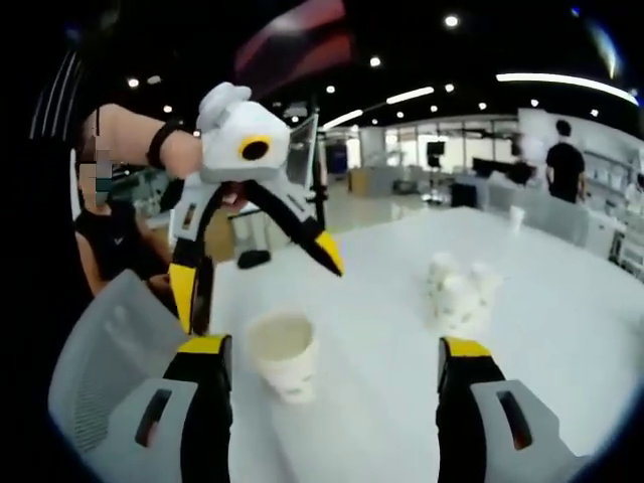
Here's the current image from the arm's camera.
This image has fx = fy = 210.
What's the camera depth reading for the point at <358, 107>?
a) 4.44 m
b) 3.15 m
a
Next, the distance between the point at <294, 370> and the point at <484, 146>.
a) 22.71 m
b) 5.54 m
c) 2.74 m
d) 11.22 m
b
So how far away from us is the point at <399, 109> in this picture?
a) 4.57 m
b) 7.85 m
a
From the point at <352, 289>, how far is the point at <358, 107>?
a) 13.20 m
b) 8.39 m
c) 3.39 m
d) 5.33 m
d
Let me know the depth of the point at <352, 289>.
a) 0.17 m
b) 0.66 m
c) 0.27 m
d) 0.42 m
d
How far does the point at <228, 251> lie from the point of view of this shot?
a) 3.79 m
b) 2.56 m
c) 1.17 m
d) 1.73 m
d
